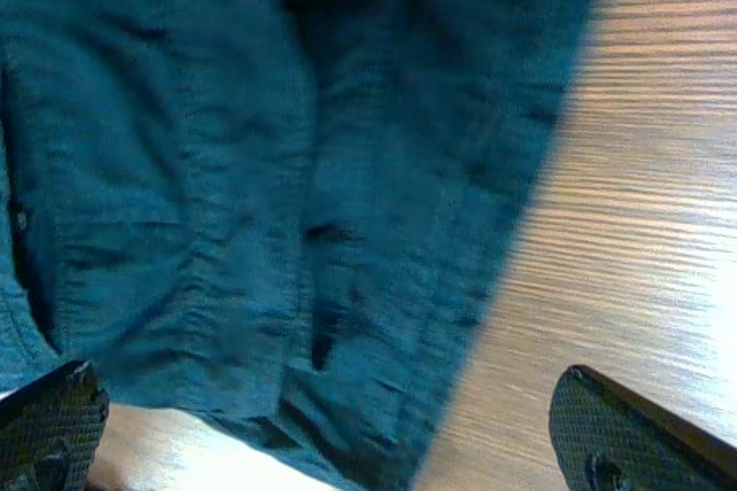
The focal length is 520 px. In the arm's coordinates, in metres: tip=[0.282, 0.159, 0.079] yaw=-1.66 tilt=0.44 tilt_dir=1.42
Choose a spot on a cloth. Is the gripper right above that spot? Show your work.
Cloth: pixel (197, 115)
Going straight down, the gripper lands at: (443, 214)
Error right in the picture: about -0.079 m
Error up in the picture: about 0.028 m
Picture right, in the arm's axes = (cos(yaw), sin(yaw)) = (cos(-1.66), sin(-1.66)) = (-0.089, -0.996)
Picture up, in the arm's axes = (-sin(yaw), cos(yaw)) = (0.996, -0.089)
Move = error right * picture right + error up * picture up = -0.079 * (-0.089, -0.996) + 0.028 * (0.996, -0.089) = (0.035, 0.076) m
Target = tip + move = (0.282, 0.159) + (0.035, 0.076) = (0.317, 0.235) m
Distance to move = sqrt(0.035^2 + 0.076^2) = 0.084 m
Lined up (within 0.02 m)? 0.084 >= 0.02, so no
